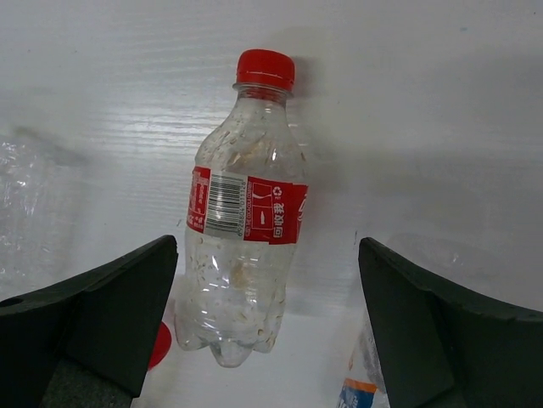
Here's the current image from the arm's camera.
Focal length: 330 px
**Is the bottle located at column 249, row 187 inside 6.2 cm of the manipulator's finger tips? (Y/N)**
Y.

